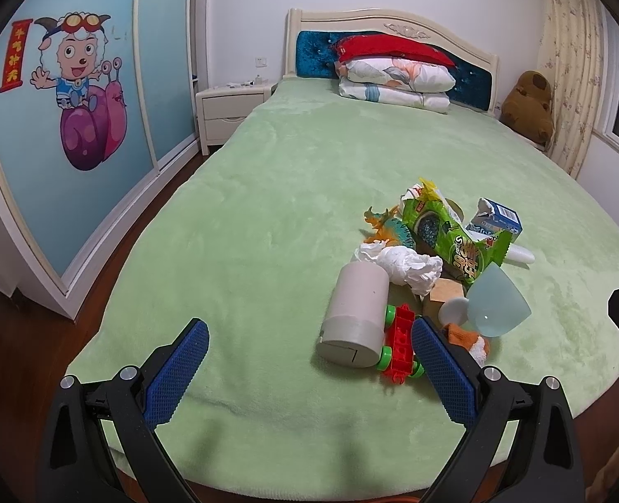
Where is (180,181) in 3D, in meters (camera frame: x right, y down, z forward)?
(-0.802, -0.433, 1.397)

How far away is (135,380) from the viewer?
0.06 metres

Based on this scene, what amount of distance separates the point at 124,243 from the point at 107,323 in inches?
41.55

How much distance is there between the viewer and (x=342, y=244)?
0.29 m

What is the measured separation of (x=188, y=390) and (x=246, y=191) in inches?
11.22

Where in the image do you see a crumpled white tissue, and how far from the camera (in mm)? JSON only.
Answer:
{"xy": [409, 266], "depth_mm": 212}

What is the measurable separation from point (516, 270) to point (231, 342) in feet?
1.21

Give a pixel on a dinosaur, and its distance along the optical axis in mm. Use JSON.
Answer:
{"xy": [388, 227], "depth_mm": 269}

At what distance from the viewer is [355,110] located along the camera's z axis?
0.90 meters

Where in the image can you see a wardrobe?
[62,128]

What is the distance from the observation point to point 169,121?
4.206 ft

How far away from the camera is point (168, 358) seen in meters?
0.07

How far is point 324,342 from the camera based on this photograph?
0.576 ft

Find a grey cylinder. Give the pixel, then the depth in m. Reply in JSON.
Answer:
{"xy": [357, 314], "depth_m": 0.180}

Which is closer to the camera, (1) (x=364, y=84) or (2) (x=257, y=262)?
(2) (x=257, y=262)

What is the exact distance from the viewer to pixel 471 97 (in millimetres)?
1441

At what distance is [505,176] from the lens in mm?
549

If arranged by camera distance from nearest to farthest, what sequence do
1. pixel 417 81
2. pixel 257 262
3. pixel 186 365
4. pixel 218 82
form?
pixel 186 365 < pixel 257 262 < pixel 417 81 < pixel 218 82

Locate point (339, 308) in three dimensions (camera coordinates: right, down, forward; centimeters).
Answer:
(2.3, 4.3, 18.7)

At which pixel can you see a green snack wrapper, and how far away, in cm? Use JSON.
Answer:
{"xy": [446, 235], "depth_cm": 22.3}

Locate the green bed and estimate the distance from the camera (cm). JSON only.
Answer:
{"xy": [268, 181], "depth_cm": 39.3}

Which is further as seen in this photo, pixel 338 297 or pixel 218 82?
pixel 218 82

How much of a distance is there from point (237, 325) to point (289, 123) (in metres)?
0.64
